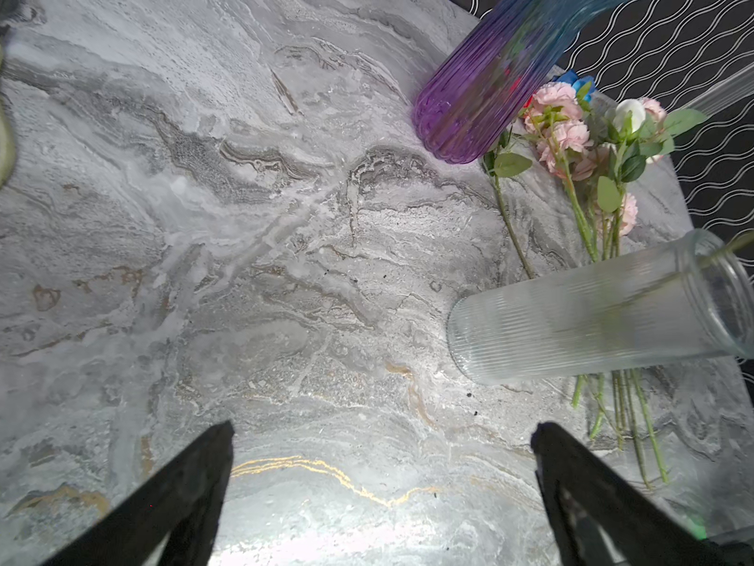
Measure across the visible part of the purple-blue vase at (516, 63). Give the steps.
True size ~ 8.0 cm
Endpoints: (476, 26), (539, 85)
Size in pixels = sqrt((539 - 476)**2 + (85 - 26)**2) = 86 px
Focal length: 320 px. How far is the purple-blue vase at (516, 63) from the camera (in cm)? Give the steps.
Distance from the camera = focal length * true size / size in pixels = 320 * 8.0 / 86 = 29.8 cm
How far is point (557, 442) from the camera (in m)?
0.09
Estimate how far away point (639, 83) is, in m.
0.68
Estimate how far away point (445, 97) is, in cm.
33.9
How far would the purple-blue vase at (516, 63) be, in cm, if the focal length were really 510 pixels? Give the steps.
Distance from the camera = focal length * true size / size in pixels = 510 * 8.0 / 86 = 47.4 cm
